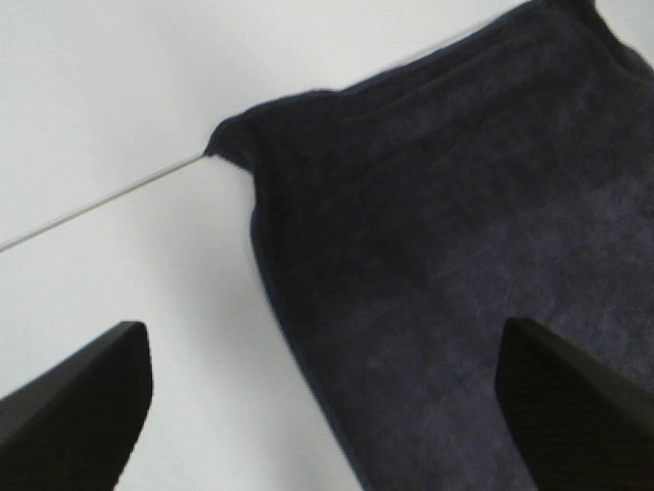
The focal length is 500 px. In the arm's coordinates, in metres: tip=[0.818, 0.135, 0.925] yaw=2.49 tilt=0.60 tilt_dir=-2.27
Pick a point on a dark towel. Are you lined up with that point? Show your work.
Dark towel: at (457, 193)
Spot straight below the gripper: (307, 348)
Error right in the picture ≈ 0.099 m
Error up in the picture ≈ 0.102 m
Picture right, in the arm's axes = (cos(yaw), sin(yaw)) = (cos(2.49), sin(2.49)) = (-0.795, 0.606)
Picture up, in the arm's axes = (-sin(yaw), cos(yaw)) = (-0.606, -0.795)
Move = error right × picture right + error up × picture up = 0.099 × (-0.795, 0.606) + 0.102 × (-0.606, -0.795) = (-0.141, -0.021) m
Goal = tip + move = (0.818, 0.135) + (-0.141, -0.021) = (0.677, 0.114) m
Length of the move = √((-0.141)² + (-0.021)²) = 0.143 m
Lined up (within 0.02 m)? 0.143 ≥ 0.02, so no
